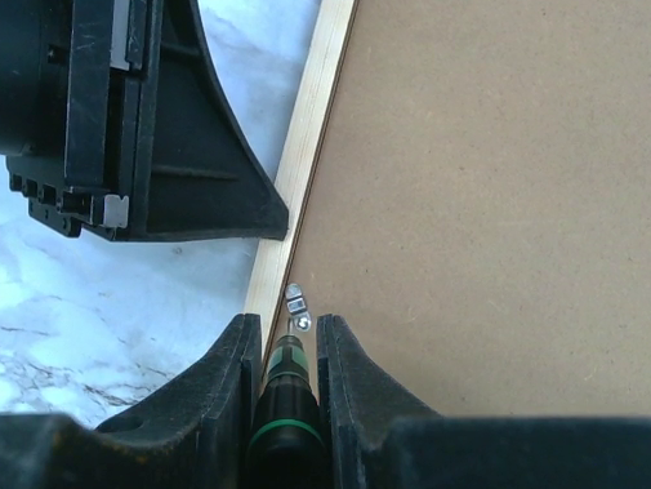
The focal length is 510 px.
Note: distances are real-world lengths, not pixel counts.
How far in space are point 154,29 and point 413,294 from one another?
0.15 metres

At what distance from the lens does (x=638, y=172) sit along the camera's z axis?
8.81 inches

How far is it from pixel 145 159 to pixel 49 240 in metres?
0.14

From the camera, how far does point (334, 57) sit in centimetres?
23.1

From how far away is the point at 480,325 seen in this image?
226mm

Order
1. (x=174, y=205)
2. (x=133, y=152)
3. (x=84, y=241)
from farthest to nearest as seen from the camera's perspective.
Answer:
(x=84, y=241) → (x=174, y=205) → (x=133, y=152)

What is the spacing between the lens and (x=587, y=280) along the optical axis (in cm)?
22.3

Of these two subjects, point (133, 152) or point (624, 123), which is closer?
point (133, 152)

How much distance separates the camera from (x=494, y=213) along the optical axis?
22.9 cm

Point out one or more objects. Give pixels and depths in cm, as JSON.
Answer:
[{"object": "small metal clip", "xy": [297, 306], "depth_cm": 23.3}]

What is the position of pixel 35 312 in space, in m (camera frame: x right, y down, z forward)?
(-0.151, 0.036, 0.258)

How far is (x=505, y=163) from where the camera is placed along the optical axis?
0.23m

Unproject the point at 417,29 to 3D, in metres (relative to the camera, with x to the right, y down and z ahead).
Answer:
(0.042, -0.099, 0.237)

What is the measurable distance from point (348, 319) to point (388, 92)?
0.11 metres

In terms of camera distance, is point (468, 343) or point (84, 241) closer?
point (468, 343)

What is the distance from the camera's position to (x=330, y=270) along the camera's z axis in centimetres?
23.4

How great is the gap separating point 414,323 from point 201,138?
0.12m

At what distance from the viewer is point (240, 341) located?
116 mm
